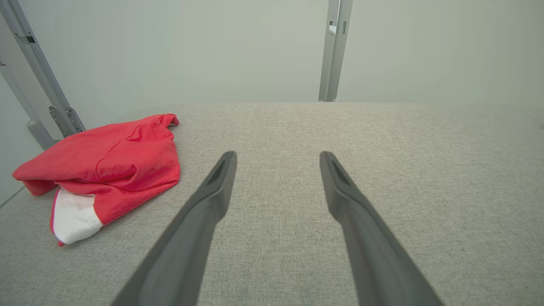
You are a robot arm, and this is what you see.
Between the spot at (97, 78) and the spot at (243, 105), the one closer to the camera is the spot at (243, 105).
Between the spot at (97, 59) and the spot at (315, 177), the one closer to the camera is the spot at (315, 177).
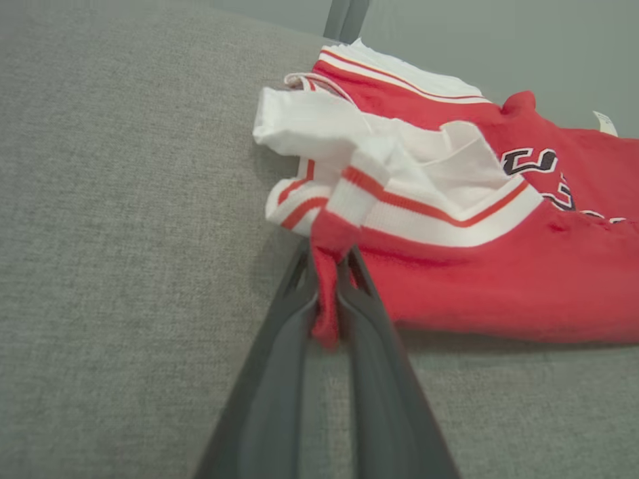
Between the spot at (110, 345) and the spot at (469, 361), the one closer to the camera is the spot at (110, 345).
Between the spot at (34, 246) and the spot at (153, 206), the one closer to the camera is the spot at (34, 246).
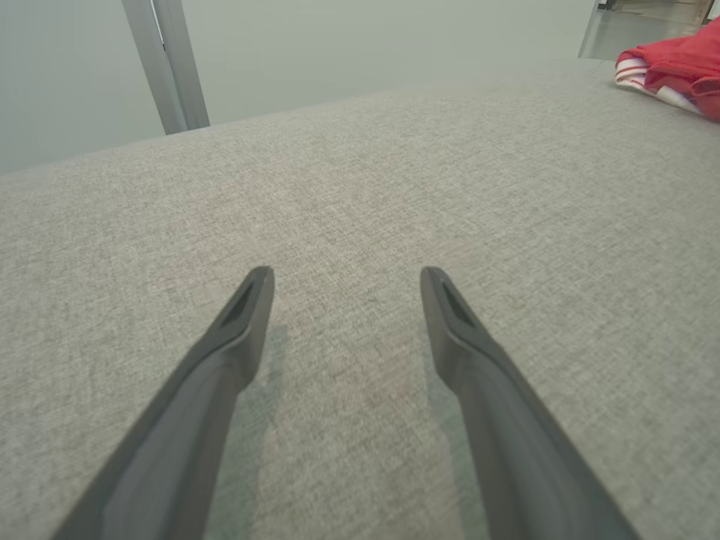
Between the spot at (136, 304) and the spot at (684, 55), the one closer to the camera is the spot at (136, 304).
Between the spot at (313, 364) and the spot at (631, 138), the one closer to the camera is the spot at (313, 364).
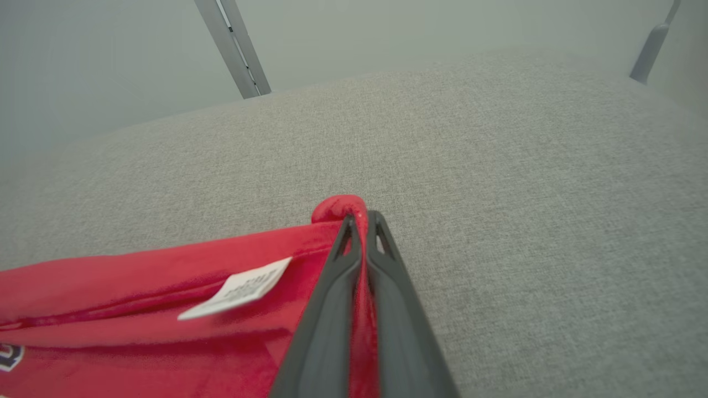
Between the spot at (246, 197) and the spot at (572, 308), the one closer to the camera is the spot at (572, 308).
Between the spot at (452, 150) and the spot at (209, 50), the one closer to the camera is the spot at (452, 150).
